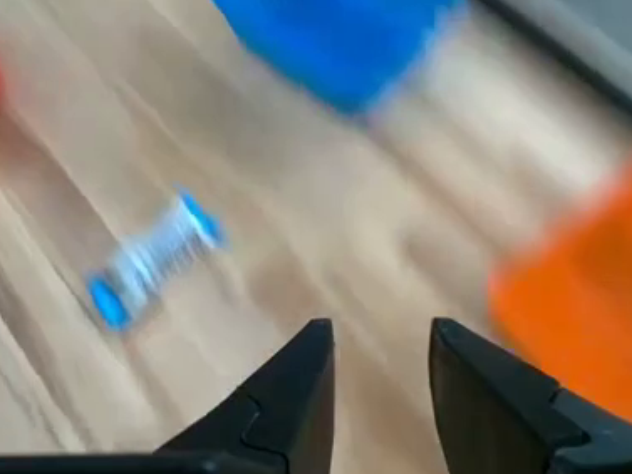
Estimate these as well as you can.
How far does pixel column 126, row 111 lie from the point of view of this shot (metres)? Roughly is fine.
I'd say 0.42 metres.

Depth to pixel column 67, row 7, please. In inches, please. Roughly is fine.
Its depth is about 18 inches.

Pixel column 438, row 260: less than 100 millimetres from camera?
Nope.

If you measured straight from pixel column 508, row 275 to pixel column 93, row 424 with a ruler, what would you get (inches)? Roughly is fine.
It's about 11 inches.

